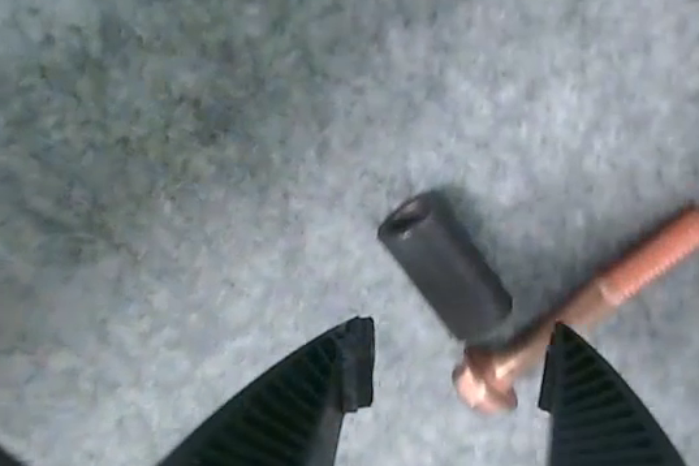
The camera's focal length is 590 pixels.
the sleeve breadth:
0.7 in.
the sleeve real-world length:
1.5 in.
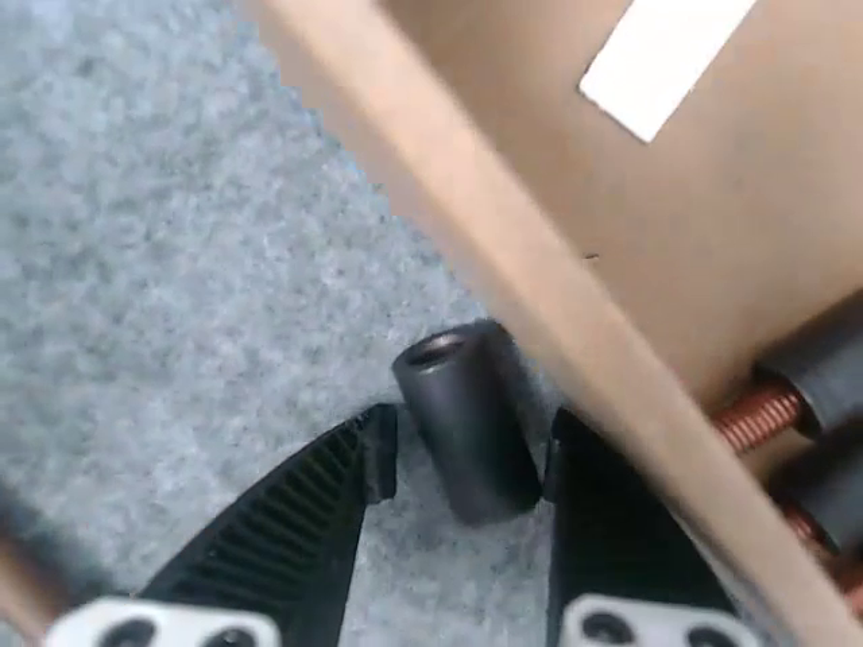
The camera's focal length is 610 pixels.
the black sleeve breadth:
0.7 in.
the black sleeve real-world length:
1.5 in.
